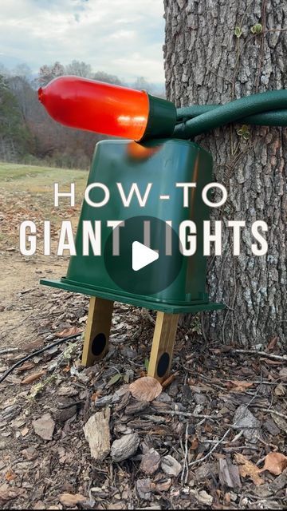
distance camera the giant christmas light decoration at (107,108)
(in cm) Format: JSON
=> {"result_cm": 161.1}
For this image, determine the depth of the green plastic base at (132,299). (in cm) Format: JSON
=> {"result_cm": 162.6}
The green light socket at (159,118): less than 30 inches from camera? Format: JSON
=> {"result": false}
